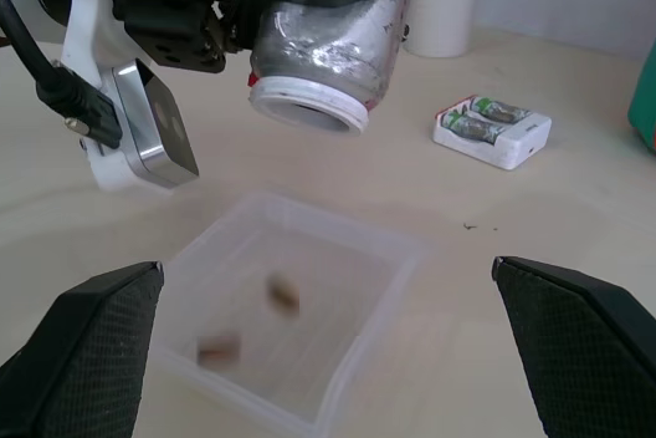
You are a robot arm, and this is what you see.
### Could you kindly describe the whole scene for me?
Two dark, textured gripper fingers frame a pale tabletop, with a blurry translucent container holding a couple of small brown items between them. Above it is a clear jar-like object with a white rim, next to some black, white and silver equipment. Farther back are a white holder with two green-and-silver batteries, a white object at the top and part of a green object at the right edge.

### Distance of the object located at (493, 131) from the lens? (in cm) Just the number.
37.1

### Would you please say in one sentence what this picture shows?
It shows a robot's or hand-held gripper's view of a pale tabletop, with a translucent plastic container holding small brown items between the two dark fingers.

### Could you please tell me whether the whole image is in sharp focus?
No, parts of it are blurred, especially the plastic container and the brown items in it.

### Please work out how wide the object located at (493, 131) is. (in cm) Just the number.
8.8

